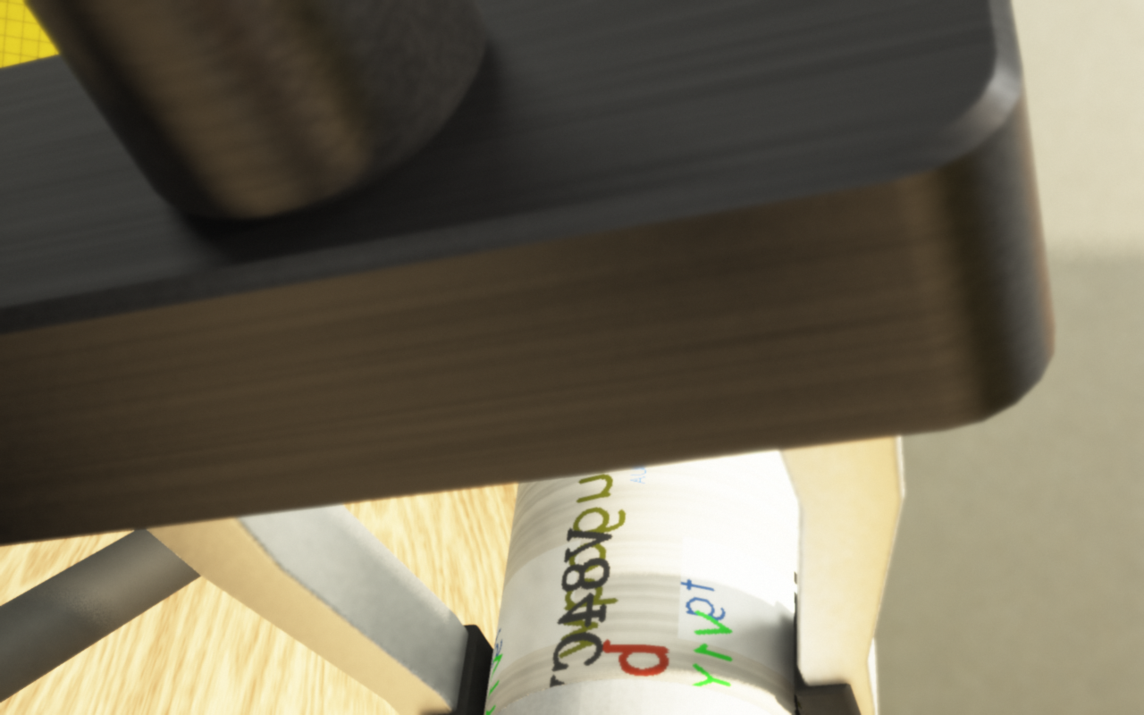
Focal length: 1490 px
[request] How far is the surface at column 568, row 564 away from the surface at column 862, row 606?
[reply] about 2.3 inches
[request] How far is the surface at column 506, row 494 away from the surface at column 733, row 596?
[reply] about 24.4 inches
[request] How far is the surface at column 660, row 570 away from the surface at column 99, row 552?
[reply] about 8.8 inches
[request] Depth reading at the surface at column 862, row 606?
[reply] about 8.9 inches
